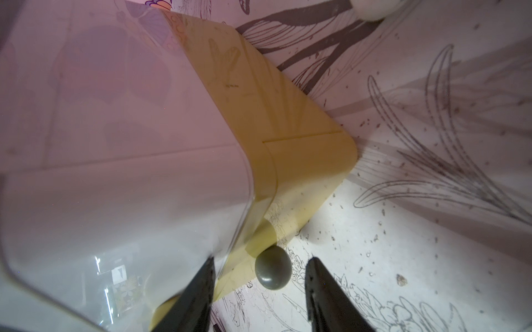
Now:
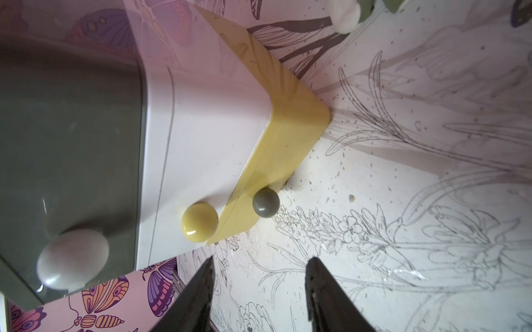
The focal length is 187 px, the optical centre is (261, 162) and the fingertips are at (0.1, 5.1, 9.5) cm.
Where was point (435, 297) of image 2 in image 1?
out of view
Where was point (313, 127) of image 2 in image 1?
[330, 178]
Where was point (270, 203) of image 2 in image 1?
[278, 272]
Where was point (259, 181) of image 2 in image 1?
[263, 238]
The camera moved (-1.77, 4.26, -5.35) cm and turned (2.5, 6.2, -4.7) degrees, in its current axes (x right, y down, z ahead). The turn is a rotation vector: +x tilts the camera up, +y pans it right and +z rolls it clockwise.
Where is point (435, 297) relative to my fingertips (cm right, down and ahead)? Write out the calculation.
Match in image 1: out of view, so can't triangulate
Depth by eye ≈ 12.4 cm
Right of the camera ≈ 11.5 cm
Down from the camera ≈ 8.4 cm
From the fingertips = (right, down, depth) - fingertips = (11.5, 8.4, 12.4) - (0.1, 5.1, 9.5) = (11.4, 3.3, 2.9) cm
Between the fingers? no
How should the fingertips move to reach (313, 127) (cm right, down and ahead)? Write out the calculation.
Match in image 1: (330, 178)
Lens distortion: small
Without the rotation = (330, 178) rotated by (-2.5, -6.2, 4.7) degrees = (306, 190)
Disparity in y = 190 - 127 = 63 px
Pixels from centre = 190 - 162 = 28 px
Depth = (focal length · move down - pixels from centre · move ahead) / disparity = (187 · 4.26 - 28 · (-5.35)) / 63 = (796.62 - (-149.8)) / 63 = 946.42 / 63 = 15.0 cm
Right of the camera = (x - centre x) · depth / focal length = (313 - 261) · 15.0 / 187 = 4.2 cm
Down from the camera = (y - centre y) · depth / focal length = (127 - 162) · 15.0 / 187 = -2.8 cm
From the fingertips = (right, down, depth) - fingertips = (4.2, -2.8, 15.0) - (0.1, 5.1, 9.5) = (4.1, -7.9, 5.5) cm
Between the fingers? no
